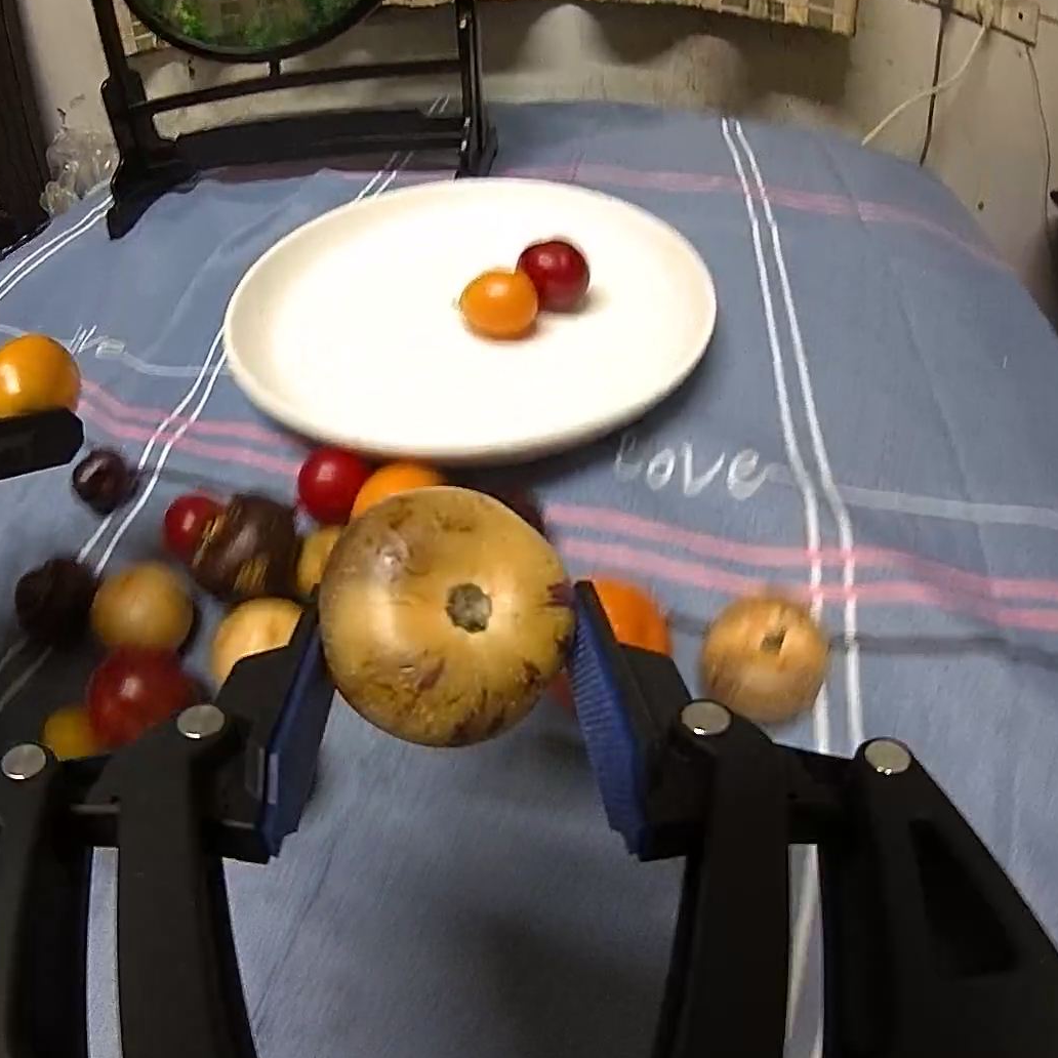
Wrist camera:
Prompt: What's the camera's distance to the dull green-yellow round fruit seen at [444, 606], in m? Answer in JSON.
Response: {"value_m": 0.094}

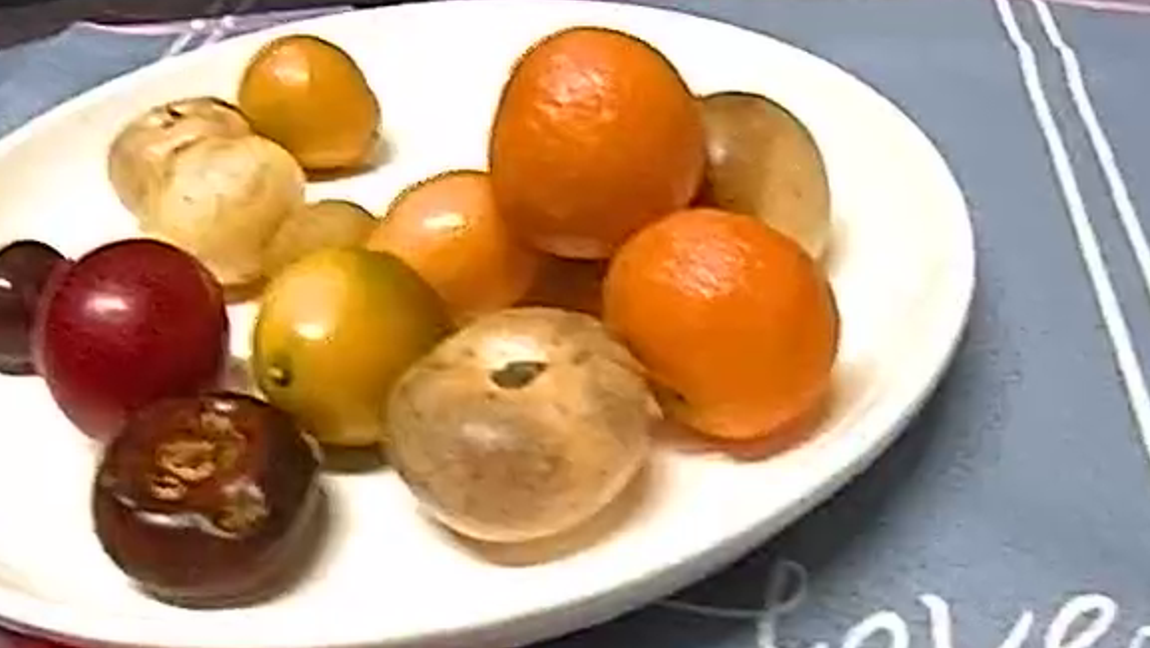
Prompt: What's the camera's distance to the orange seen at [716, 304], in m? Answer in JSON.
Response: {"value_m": 0.205}

